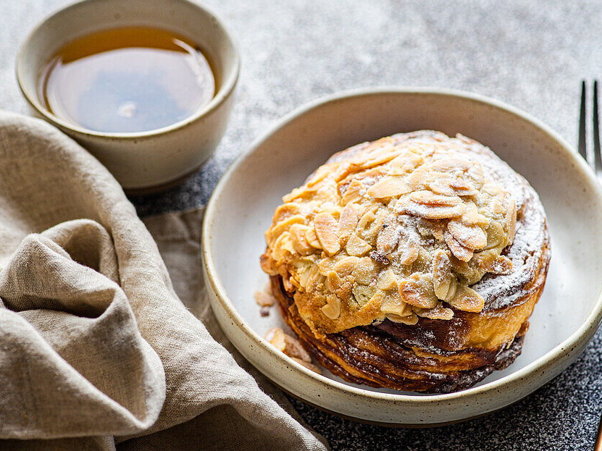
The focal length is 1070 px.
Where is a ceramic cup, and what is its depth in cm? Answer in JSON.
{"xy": [153, 145], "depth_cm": 45.7}
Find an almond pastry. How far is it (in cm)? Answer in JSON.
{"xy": [410, 263], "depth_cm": 40.1}
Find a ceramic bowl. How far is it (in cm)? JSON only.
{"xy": [378, 120], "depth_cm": 49.7}
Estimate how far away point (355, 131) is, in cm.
49.8
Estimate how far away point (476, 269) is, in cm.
40.2
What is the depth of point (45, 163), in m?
0.446
